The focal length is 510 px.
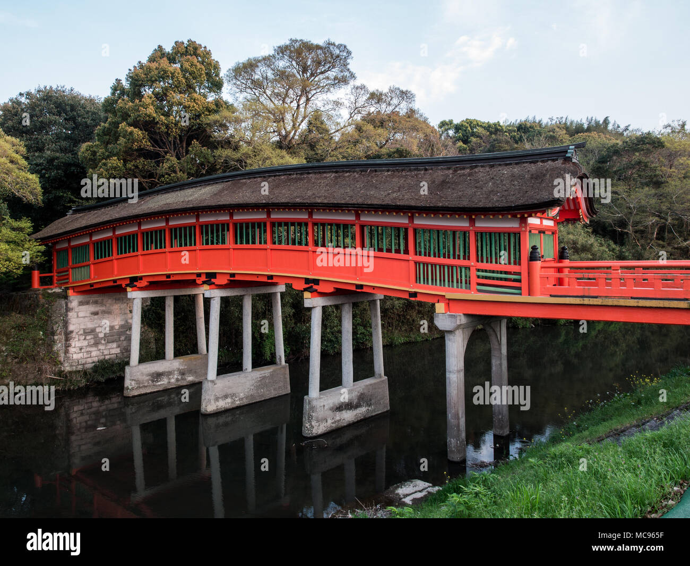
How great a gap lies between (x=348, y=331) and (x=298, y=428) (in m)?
3.58

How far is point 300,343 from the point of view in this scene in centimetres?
2523

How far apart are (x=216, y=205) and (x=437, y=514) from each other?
11.5 m

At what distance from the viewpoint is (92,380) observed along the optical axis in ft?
71.8

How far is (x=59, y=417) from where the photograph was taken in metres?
18.1

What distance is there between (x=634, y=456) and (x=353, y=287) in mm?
8204

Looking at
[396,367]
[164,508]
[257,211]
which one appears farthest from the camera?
[396,367]

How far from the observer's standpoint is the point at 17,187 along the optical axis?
62.7ft

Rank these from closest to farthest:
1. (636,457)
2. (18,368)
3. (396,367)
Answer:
(636,457) → (18,368) → (396,367)

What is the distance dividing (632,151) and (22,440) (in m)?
38.8

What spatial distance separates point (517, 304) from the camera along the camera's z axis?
11164 millimetres

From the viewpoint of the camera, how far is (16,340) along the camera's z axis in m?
20.8

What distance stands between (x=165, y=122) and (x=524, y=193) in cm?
2252

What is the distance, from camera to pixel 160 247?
1872 cm

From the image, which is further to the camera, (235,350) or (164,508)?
(235,350)

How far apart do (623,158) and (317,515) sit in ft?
115

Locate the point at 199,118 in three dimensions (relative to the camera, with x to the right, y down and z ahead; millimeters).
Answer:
(-8111, -9164, 28547)

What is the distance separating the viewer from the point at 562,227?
34344 millimetres

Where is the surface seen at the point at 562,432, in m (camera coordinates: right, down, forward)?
(5.80, 3.97, 13.60)

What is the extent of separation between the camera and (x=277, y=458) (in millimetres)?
14352

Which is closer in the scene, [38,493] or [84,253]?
[38,493]

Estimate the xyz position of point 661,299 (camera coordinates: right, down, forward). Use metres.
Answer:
(5.96, 0.31, 9.64)

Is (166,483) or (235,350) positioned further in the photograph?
(235,350)
